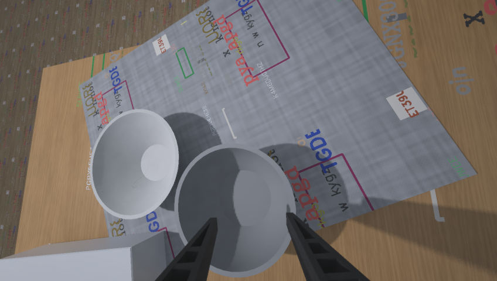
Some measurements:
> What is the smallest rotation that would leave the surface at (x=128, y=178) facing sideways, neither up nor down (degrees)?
45
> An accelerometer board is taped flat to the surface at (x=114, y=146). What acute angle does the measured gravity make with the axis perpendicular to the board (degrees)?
49
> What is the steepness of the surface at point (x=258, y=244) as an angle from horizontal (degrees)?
60
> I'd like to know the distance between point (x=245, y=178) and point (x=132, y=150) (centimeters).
13
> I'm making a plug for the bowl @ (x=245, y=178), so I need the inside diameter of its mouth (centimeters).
8
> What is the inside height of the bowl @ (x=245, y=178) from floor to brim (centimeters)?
4
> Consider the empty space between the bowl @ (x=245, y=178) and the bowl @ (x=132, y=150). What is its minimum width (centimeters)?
1
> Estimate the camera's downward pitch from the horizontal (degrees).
73
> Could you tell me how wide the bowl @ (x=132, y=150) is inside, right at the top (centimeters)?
9
